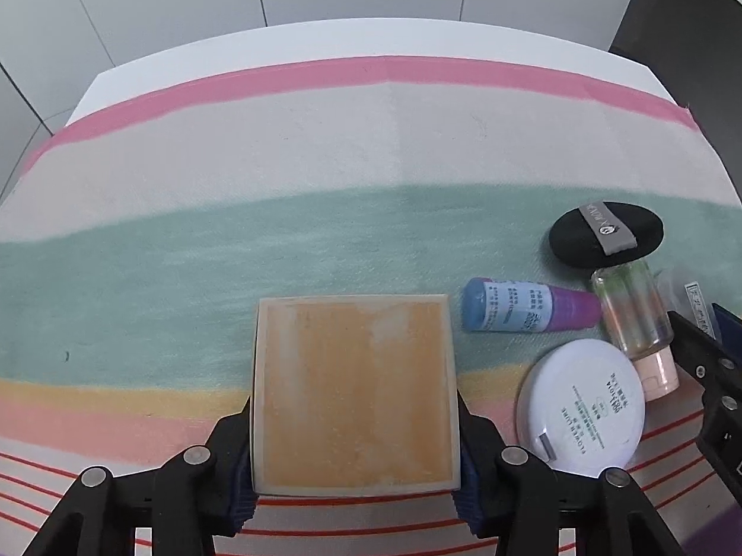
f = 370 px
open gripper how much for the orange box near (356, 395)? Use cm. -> 5.1 cm
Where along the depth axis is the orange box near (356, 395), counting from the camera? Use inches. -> 3.4 in
